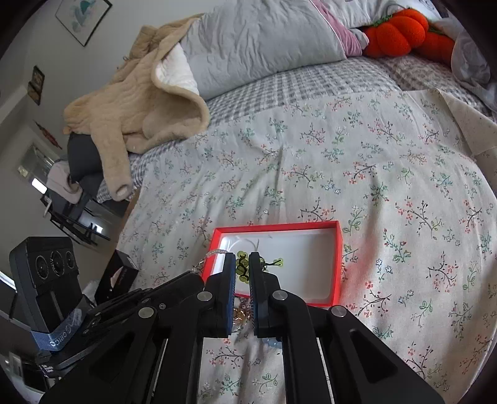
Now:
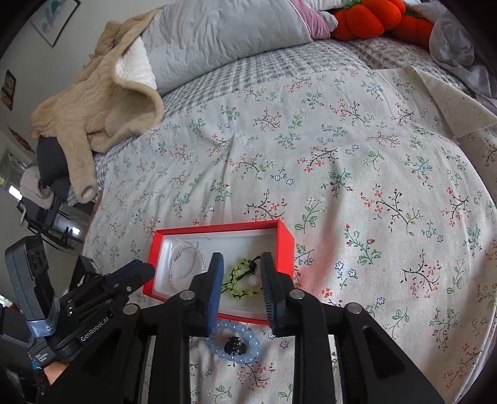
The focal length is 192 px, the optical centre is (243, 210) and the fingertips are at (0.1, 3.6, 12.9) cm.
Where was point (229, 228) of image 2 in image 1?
[292, 227]
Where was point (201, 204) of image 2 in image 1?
[255, 207]
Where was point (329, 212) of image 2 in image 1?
[370, 218]
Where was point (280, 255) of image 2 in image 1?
[338, 252]
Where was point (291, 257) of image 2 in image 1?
[341, 254]
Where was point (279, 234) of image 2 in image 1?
[337, 233]
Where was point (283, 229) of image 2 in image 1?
[339, 229]
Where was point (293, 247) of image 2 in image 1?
[342, 246]
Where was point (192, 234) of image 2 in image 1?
[253, 233]
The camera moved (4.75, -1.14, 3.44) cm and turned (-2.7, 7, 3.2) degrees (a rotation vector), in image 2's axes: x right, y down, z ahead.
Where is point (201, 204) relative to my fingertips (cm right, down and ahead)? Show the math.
In image 1: (255, 207)
Lens distortion: small
Corrected for the turn = (255, 207) rotated by (2.7, -7, -3.2) degrees = (231, 198)
Parallax in x = 231 - 201 = 30 px
Pixels from centre = 231 - 243 = -12 px
Depth = (focal length × move right - pixels from centre × move ahead) / parallax = (192 × 4.75 - (-12) × 3.44) / 30 = (912 - (-41.28)) / 30 = 953.28 / 30 = 31.8 cm
Right of the camera = (x - centre x) × depth / focal length = (201 - 243) × 31.8 / 192 = -7.0 cm
Down from the camera = (y - centre y) × depth / focal length = (204 - 210) × 31.8 / 192 = -1.0 cm
From the fingertips = (right, down, depth) - fingertips = (-7.0, -1.0, 31.8) - (0.1, 3.6, 12.9) = (-7.1, -4.6, 18.9) cm
Between the fingers? no
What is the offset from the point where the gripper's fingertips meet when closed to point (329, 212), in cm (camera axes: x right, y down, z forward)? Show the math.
In image 1: (370, 218)
Lens distortion: too large to triangulate
Depth ≈ 21.0 cm
Right of the camera ≈ 10.2 cm
Down from the camera ≈ 0.2 cm
From the fingertips = (right, down, depth) - fingertips = (10.2, 0.2, 21.0) - (0.1, 3.6, 12.9) = (10.1, -3.4, 8.1) cm
Between the fingers? no
